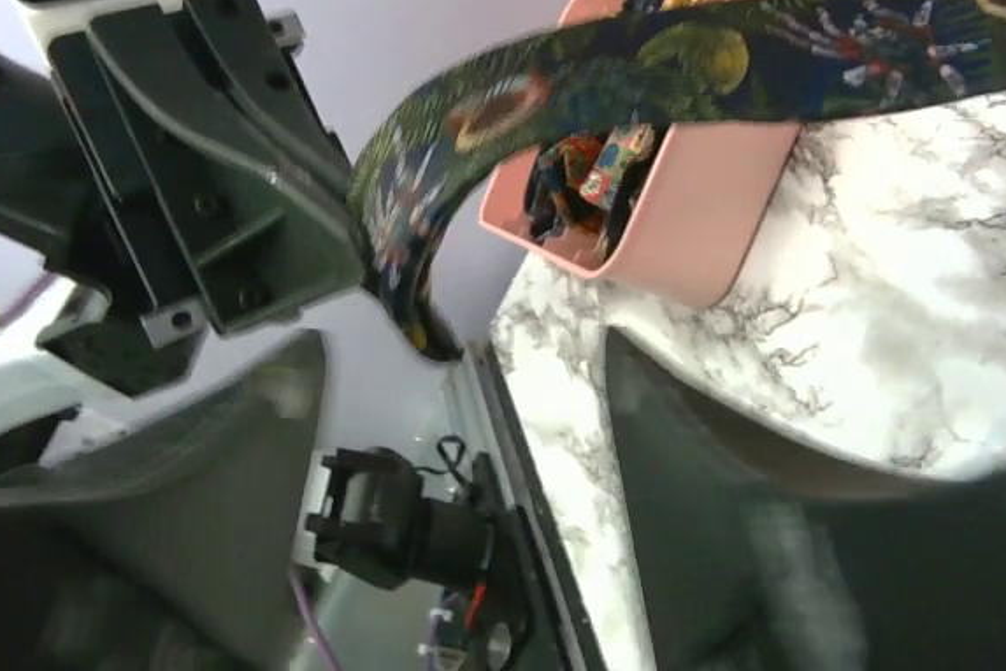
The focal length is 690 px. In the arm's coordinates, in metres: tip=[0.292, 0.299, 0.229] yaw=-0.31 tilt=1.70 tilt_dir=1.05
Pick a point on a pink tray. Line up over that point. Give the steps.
Pink tray: pixel (715, 174)
Spot straight below the gripper: right of the image
Gap right in the image ~ -0.006 m
Gap up in the image ~ 0.230 m
Image right, in the arm's axes = (cos(yaw), sin(yaw)) = (cos(-0.31), sin(-0.31)) = (0.952, -0.305)
Image up, in the arm's axes = (-sin(yaw), cos(yaw)) = (0.305, 0.952)
Move = gap right * image right + gap up * image up = -0.006 * (0.952, -0.305) + 0.230 * (0.305, 0.952) = (0.064, 0.221) m
Target = tip + move = (0.292, 0.299) + (0.064, 0.221) = (0.356, 0.520) m
Distance to move = sqrt(0.064**2 + 0.221**2) = 0.230 m
Lined up already (within 0.02 m)? 0.230 >= 0.02, so no
